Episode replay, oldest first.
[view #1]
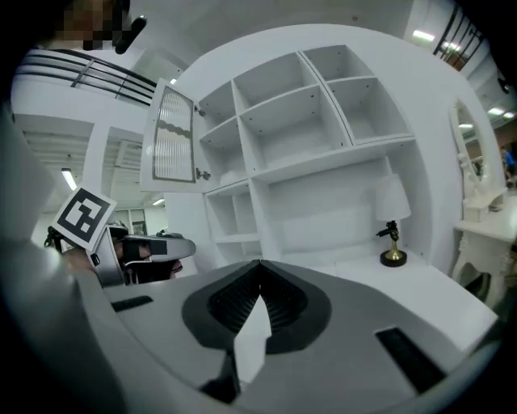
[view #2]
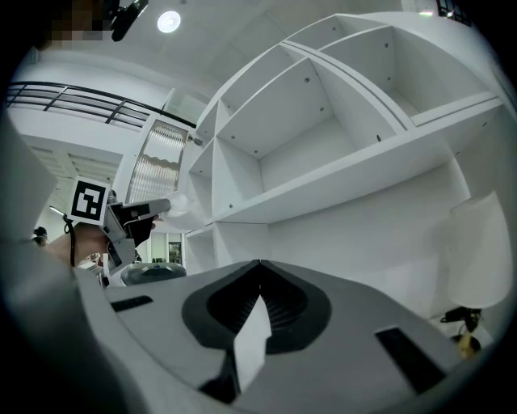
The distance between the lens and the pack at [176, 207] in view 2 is nine inches.
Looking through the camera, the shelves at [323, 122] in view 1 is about twenty-one inches away.
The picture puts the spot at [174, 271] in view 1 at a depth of six inches.
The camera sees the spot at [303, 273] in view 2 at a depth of three inches.
